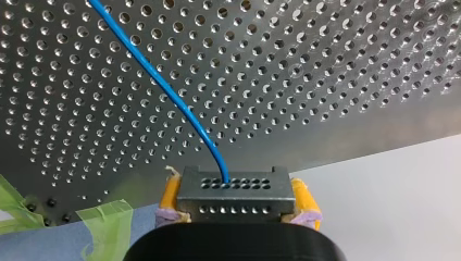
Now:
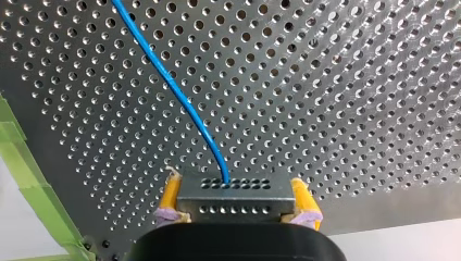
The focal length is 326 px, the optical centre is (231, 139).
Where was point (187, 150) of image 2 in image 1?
[120, 80]
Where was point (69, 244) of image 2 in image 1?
[11, 207]
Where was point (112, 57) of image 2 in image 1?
out of view
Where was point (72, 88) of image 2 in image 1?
out of view
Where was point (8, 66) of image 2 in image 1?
out of view
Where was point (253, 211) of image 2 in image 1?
moved
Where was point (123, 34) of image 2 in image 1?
out of view
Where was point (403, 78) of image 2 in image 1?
out of view
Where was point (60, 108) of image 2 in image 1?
out of view
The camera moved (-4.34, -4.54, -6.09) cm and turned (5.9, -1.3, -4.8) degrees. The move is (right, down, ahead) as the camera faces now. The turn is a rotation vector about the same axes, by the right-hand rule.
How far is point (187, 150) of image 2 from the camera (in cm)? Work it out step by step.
In image 1: (120, 80)
Lens distortion: small
Corrected for the turn = (120, 80) rotated by (-5.9, 1.3, 4.8) degrees = (134, 106)
Disparity in x = 134 − 187 = -53 px
Pixels from centre = 134 − 231 = -97 px
Depth = (focal length × move right − pixels from centre × move ahead) ÷ disparity = (326 × (-4.34) − (-97) × (-6.09)) ÷ (-53) = (-1414.84 − 590.73) ÷ (-53) = -2005.57 ÷ (-53) = 37.8 cm
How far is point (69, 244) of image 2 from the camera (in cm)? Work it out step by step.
In image 1: (11, 207)
Lens distortion: small
Corrected for the turn = (11, 207) rotated by (-5.9, 1.3, 4.8) degrees = (10, 223)
Disparity in x = 10 − 69 = -59 px
Pixels from centre = 10 − 231 = -221 px
Depth = (focal length × move right − pixels from centre × move ahead) ÷ disparity = (326 × (-4.34) − (-221) × (-6.09)) ÷ (-59) = (-1414.84 − 1345.89) ÷ (-59) = -2760.73 ÷ (-59) = 46.8 cm
